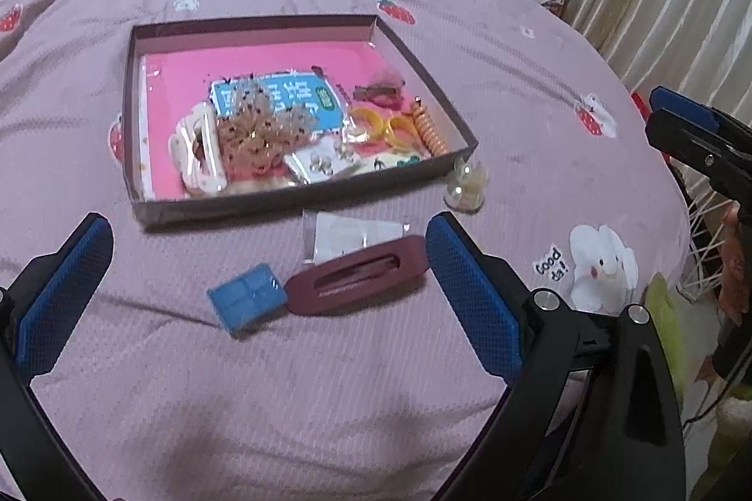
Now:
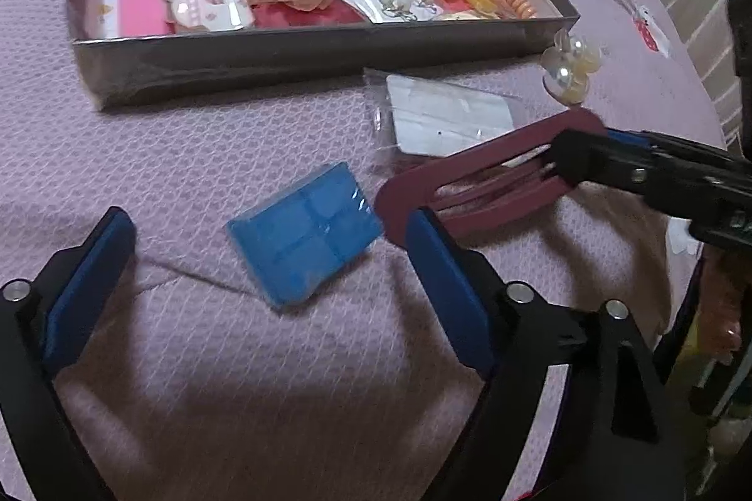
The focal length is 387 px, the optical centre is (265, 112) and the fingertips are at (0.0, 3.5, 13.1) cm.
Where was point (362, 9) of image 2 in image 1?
[296, 170]
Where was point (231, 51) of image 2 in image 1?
[215, 204]
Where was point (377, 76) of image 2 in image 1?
[311, 212]
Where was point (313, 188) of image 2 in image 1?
[249, 276]
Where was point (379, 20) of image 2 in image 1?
[306, 179]
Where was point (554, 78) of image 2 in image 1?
[451, 194]
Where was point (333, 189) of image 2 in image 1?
[259, 276]
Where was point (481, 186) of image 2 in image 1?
[352, 278]
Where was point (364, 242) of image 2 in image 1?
[275, 303]
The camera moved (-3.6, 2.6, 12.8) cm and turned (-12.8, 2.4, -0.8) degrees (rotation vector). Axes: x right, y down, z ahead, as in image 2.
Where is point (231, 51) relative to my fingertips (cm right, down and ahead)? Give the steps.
Match in image 1: (215, 204)
Lens distortion: too large to triangulate
Estimated depth ≈ 13.9 cm
Right of the camera = (x − centre x) × depth ÷ focal length = (231 − 265) × 13.9 ÷ 387 = -1.2 cm
Down from the camera = (y − centre y) × depth ÷ focal length = (51 − 112) × 13.9 ÷ 387 = -2.2 cm
From the fingertips = (right, down, depth) − fingertips = (-1.2, -2.2, 13.9) − (0.0, 3.5, 13.1) = (-1.2, -5.7, 0.8) cm
If I closed now, would that point be between the fingertips? no
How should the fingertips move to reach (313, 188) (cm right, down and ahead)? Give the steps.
Match in image 1: (249, 276)
Lens distortion: too large to triangulate
Estimated depth ≈ 11.6 cm
Right of the camera = (x − centre x) × depth ÷ focal length = (313 − 265) × 11.6 ÷ 387 = 1.4 cm
Down from the camera = (y − centre y) × depth ÷ focal length = (188 − 112) × 11.6 ÷ 387 = 2.3 cm
From the fingertips = (right, down, depth) − fingertips = (1.4, 2.3, 11.6) − (0.0, 3.5, 13.1) = (1.4, -1.2, -1.5) cm
If I closed now, would that point be between the fingertips? maybe
